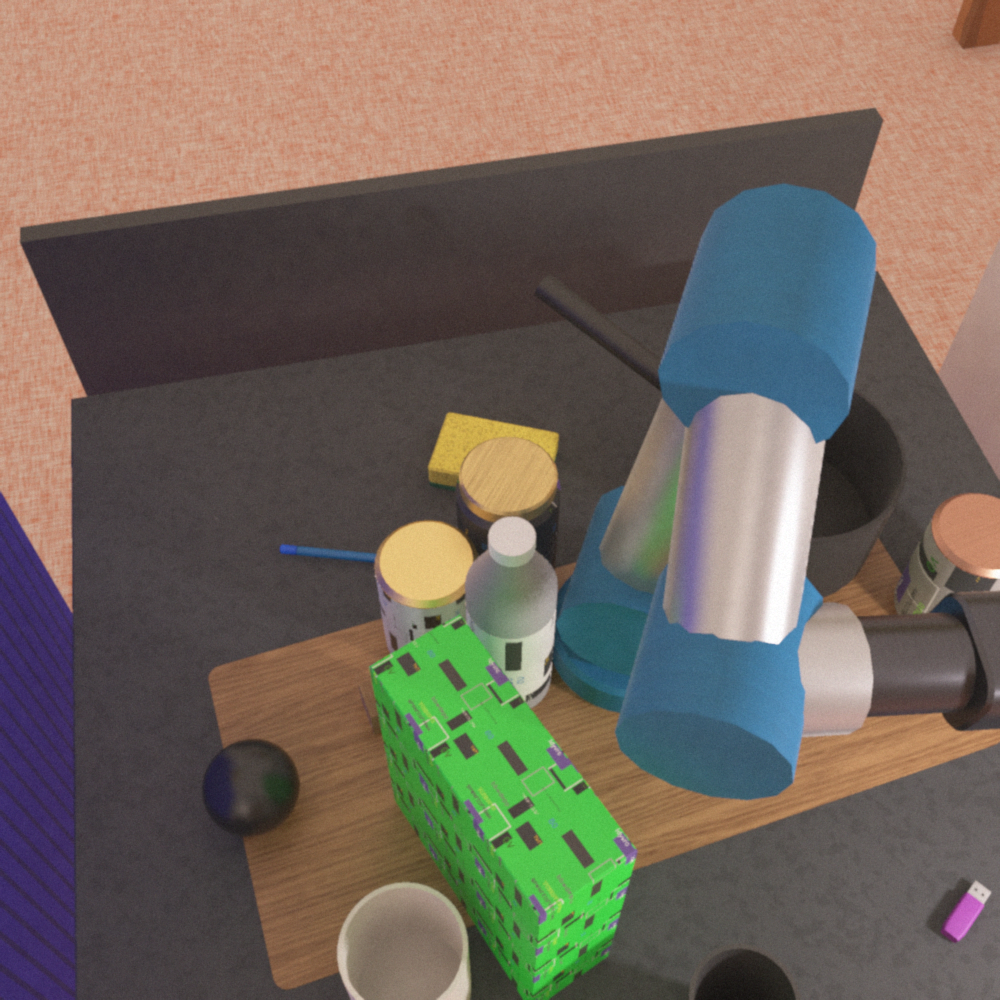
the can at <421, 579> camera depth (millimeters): 823
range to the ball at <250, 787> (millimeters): 782
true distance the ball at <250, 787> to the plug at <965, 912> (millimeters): 487
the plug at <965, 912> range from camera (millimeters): 789
